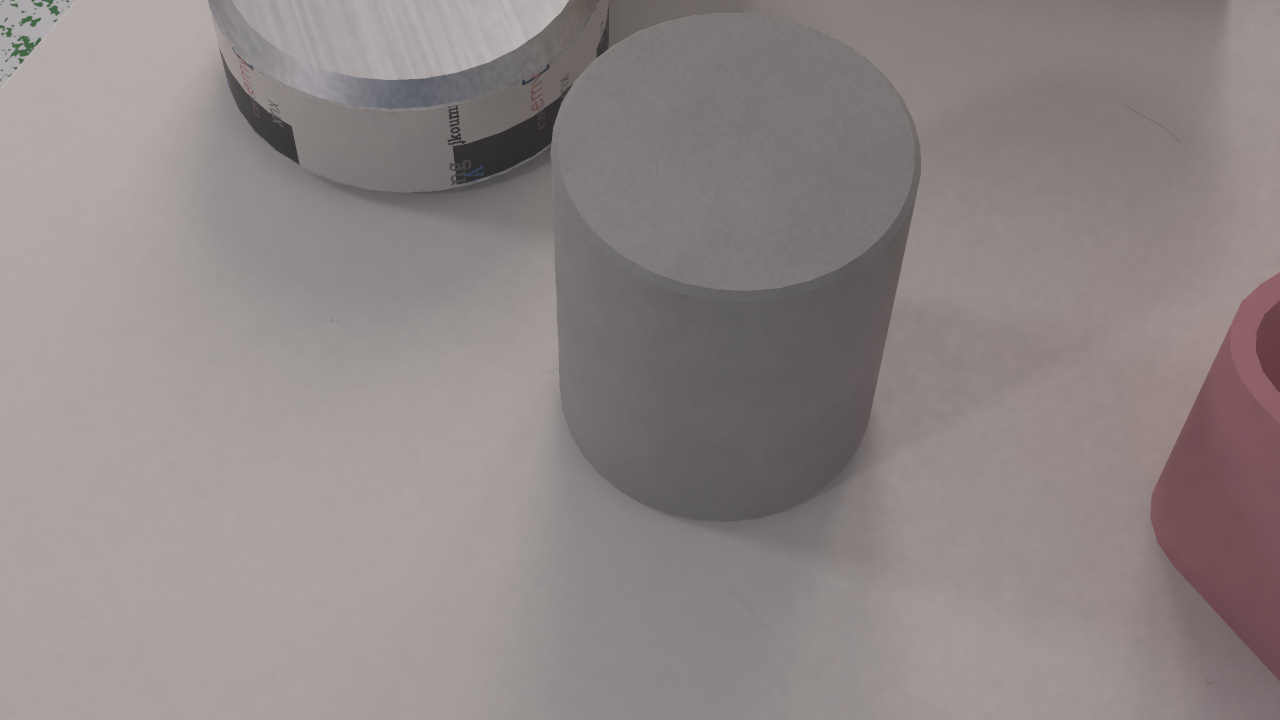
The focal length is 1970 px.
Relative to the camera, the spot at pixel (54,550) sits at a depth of 37.3 centimeters.
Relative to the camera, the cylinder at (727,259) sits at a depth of 31.8 centimeters.
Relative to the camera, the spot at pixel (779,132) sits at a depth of 33.3 centimeters.
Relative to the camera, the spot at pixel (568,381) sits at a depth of 37.1 centimeters.
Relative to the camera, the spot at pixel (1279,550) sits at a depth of 34.1 centimeters.
